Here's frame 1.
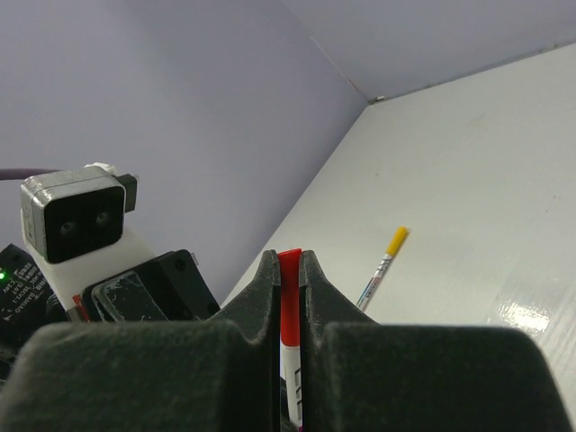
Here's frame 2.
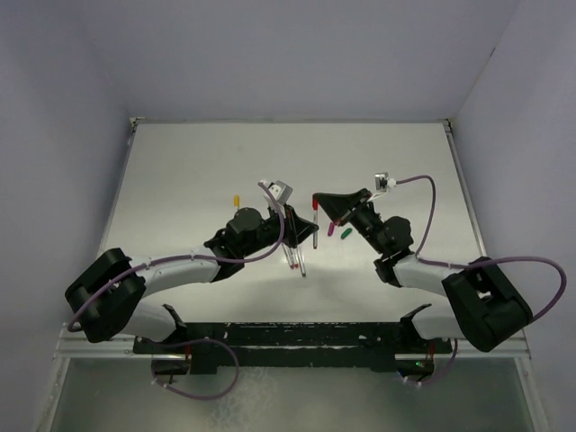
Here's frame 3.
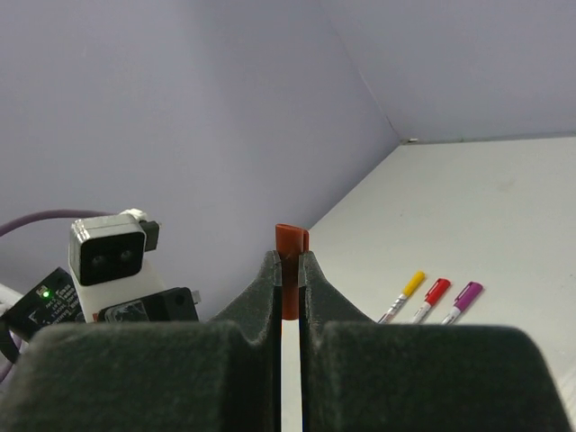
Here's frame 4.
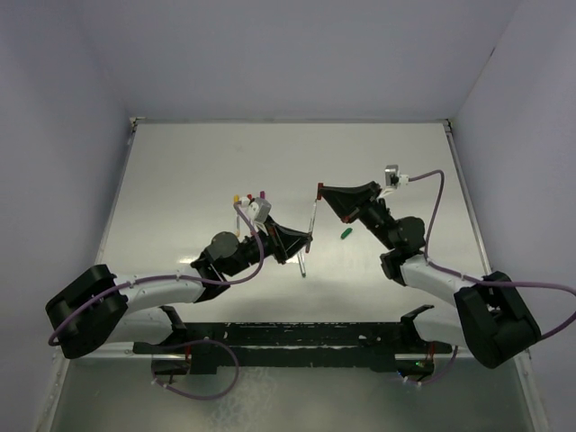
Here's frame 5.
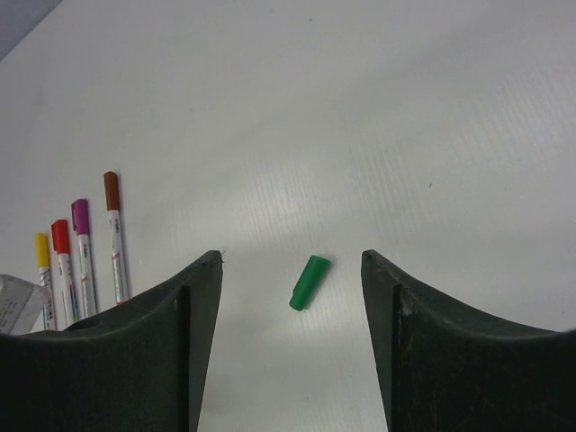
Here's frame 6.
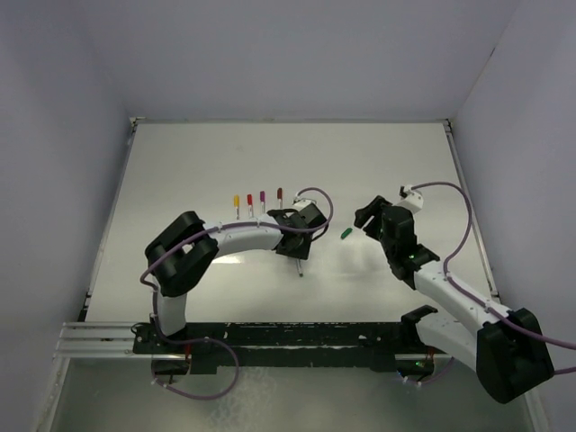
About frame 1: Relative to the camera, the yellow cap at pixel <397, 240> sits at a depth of 17.8in.
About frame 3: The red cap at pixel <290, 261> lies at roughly 5.2in from the camera.
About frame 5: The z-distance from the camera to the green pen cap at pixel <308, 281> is 9.5in.
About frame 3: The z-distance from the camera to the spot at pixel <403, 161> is 32.0in.
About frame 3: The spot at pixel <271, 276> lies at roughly 4.4in from the camera.
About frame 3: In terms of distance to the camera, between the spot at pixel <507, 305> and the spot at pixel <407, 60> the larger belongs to the spot at pixel <407, 60>.
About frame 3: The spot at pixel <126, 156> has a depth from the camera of 27.5in.
